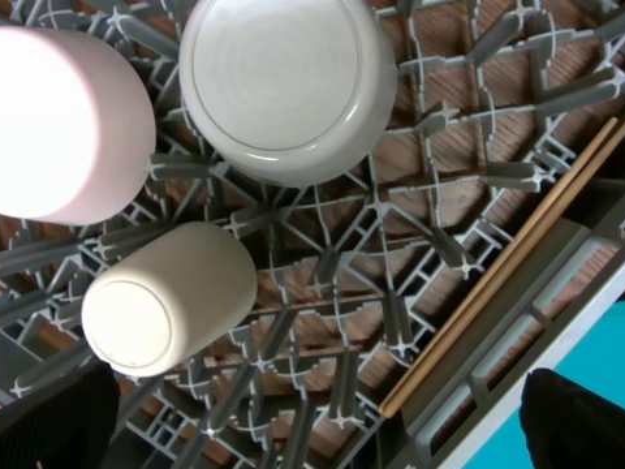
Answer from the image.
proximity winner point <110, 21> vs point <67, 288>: Point <110, 21>
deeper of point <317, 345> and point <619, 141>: Point <317, 345>
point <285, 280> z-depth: 0.305 m
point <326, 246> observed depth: 0.292 m
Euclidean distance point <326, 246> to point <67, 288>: 0.205 m
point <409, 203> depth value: 0.287 m
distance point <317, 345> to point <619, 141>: 0.241 m
